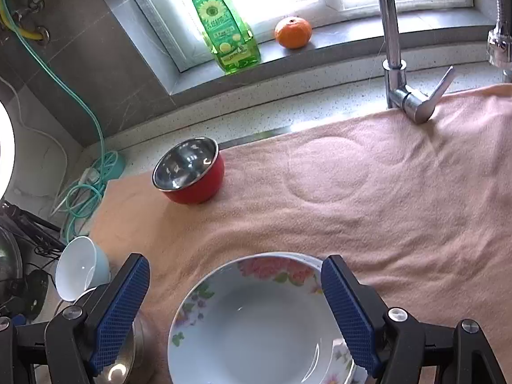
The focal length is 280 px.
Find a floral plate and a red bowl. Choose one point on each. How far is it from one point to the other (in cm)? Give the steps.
Floral plate: pixel (260, 360), depth ≈ 22.6 cm
Red bowl: pixel (196, 157), depth ≈ 43.4 cm
Gap across the image ≈ 22.9 cm
Depth gap = 43.4 - 22.6 = 20.8 cm
Straight-line distance = sqrt(gap across the image^2 + depth gap^2) = sqrt(22.9^2 + 20.8^2) = 30.9 cm
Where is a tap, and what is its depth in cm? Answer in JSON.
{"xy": [419, 107], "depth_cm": 30.3}
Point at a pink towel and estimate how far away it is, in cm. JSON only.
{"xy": [461, 215], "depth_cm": 23.2}
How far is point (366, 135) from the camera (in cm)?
36.0
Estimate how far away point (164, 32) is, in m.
0.567
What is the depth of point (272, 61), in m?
0.501
